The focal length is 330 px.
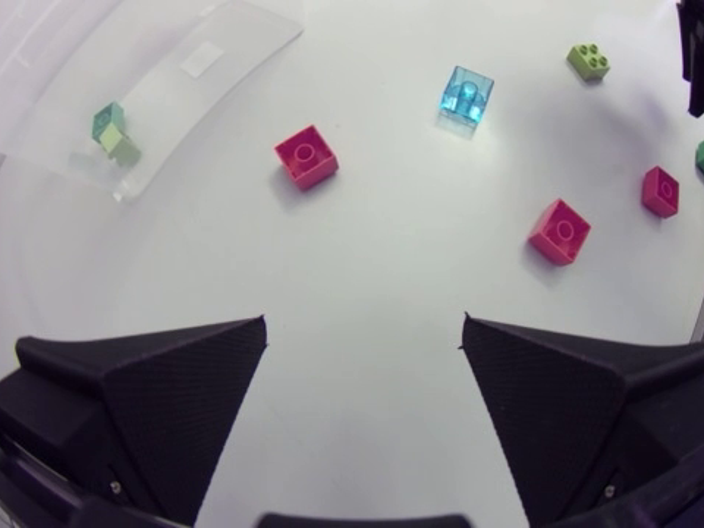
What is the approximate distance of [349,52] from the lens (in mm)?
244

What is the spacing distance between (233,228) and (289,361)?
10.2 centimetres

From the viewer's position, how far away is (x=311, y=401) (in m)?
0.20

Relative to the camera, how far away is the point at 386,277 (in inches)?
8.37

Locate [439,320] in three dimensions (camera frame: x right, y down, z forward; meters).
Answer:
(0.055, 0.037, 0.205)

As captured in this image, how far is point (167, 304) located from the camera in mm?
226

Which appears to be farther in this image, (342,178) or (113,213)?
(113,213)

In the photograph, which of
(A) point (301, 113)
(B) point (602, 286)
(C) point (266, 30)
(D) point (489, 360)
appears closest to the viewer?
(D) point (489, 360)

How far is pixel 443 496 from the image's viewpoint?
0.607 feet

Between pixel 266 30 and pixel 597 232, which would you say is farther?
pixel 266 30

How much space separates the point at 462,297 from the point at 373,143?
125 mm

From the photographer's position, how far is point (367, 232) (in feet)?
0.72

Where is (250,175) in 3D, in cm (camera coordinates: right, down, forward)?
(-7.7, -6.5, 23.4)

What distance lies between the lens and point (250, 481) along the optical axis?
0.655 feet

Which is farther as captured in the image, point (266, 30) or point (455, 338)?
point (266, 30)

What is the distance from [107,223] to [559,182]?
1.261 ft

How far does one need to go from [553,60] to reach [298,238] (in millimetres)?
282

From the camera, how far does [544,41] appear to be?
229 mm

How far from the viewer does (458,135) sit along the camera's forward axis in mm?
223

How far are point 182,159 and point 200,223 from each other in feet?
0.21

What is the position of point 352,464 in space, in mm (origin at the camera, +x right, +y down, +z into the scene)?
(-1, 136, 196)

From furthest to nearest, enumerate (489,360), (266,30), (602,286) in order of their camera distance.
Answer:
(266,30), (602,286), (489,360)

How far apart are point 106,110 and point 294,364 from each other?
301mm
